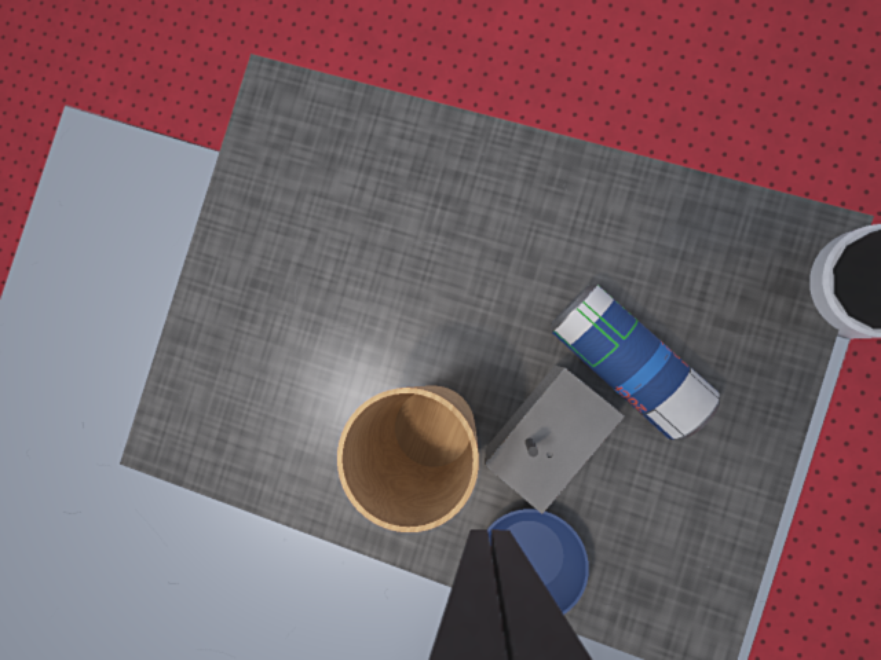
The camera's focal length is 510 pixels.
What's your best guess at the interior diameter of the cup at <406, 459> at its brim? About 8.2 cm.
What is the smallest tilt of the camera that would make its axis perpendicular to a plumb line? About 83°.
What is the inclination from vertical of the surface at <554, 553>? About 90°.
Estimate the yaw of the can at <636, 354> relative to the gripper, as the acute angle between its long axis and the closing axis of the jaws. About 43°.
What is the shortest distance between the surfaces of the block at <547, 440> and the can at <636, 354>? About 1.3 cm.
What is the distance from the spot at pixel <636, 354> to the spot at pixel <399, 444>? About 21.1 cm.
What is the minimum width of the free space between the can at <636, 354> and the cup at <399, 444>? About 9.2 cm.
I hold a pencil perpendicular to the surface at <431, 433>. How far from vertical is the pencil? About 0°.
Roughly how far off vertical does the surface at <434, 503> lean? About 3°.
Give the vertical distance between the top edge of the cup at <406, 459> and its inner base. About 13.2 cm.
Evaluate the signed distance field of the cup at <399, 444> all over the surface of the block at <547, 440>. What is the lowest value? About 0.9 cm.
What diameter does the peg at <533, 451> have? About 0.7 cm.
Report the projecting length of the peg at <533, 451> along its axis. About 3.5 cm.
